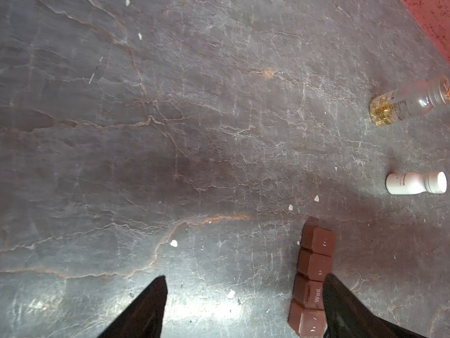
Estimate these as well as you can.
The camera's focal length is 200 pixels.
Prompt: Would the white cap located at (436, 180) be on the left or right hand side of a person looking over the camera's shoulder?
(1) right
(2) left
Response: (1) right

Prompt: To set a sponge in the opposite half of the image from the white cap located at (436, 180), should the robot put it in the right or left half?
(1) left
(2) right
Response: (1) left

